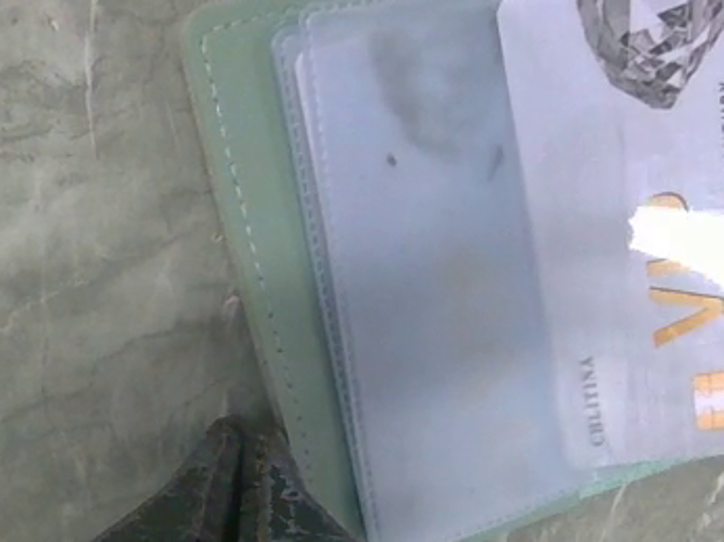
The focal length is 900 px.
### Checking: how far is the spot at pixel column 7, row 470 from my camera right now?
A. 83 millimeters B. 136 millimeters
B

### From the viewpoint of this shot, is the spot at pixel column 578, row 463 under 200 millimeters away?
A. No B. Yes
B

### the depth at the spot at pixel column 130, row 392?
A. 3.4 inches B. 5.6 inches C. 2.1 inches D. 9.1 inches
B

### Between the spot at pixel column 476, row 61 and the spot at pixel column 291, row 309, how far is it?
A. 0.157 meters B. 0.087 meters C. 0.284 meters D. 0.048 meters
D

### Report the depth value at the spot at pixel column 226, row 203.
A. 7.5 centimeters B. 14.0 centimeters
B

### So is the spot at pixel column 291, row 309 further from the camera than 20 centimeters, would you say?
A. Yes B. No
B

